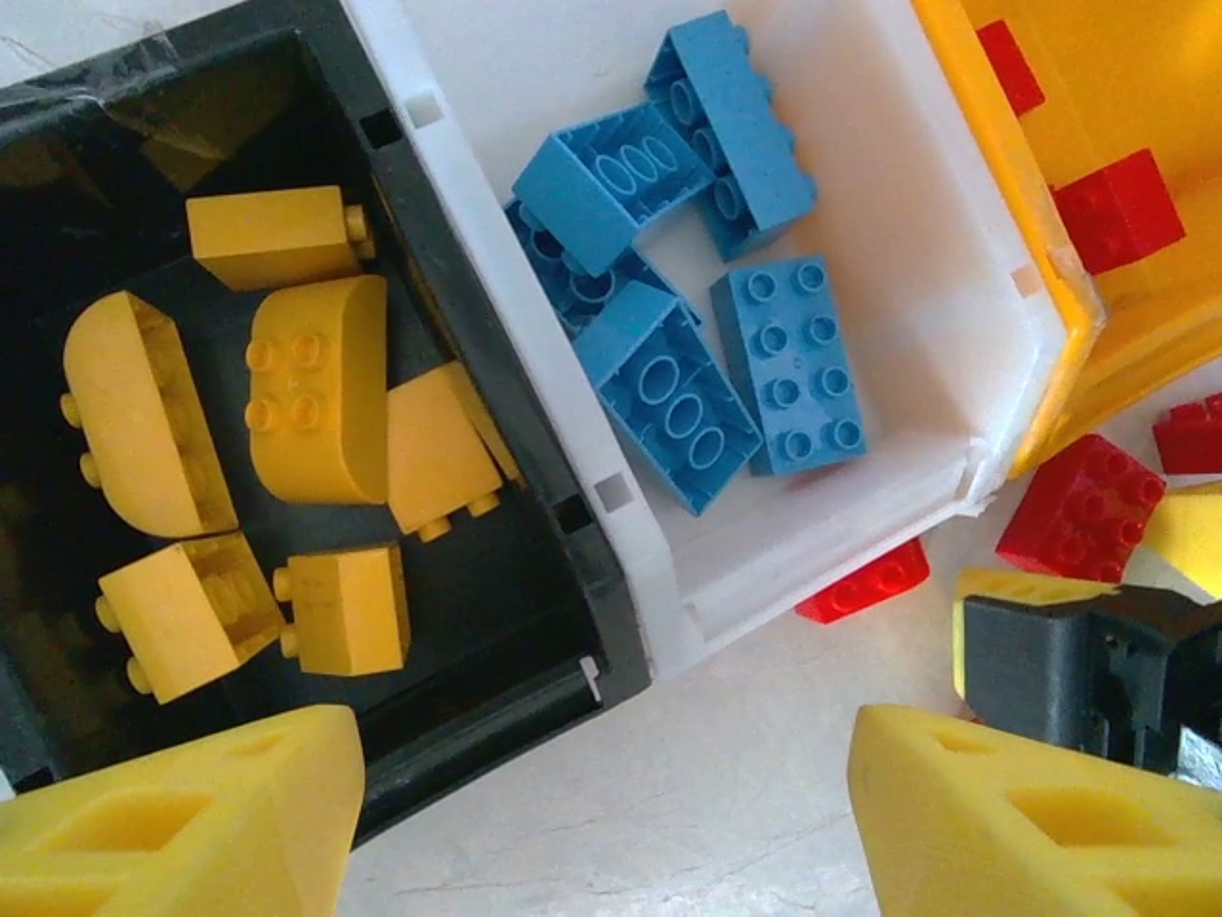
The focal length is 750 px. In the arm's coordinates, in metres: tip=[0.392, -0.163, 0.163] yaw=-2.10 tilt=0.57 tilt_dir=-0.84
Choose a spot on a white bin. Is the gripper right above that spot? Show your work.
White bin: at (951, 325)
Going straight down, the gripper lands at: (516, 616)
Offset right in the picture ≈ 0.114 m
Offset up in the picture ≈ 0.080 m
Picture right, in the arm's axes = (cos(yaw), sin(yaw)) = (cos(-2.10), sin(-2.10)) = (-0.505, -0.863)
Picture up, in the arm's axes = (-sin(yaw), cos(yaw)) = (0.863, -0.505)
Move = offset right · picture right + offset up · picture up = 0.114 · (-0.505, -0.863) + 0.080 · (0.863, -0.505) = (0.011, -0.139) m
Goal = tip + move = (0.392, -0.163) + (0.011, -0.139) = (0.403, -0.302) m
Length of the move = √(0.011² + (-0.139)²) = 0.139 m
Lined up (within 0.02 m)? 0.139 ≥ 0.02, so no
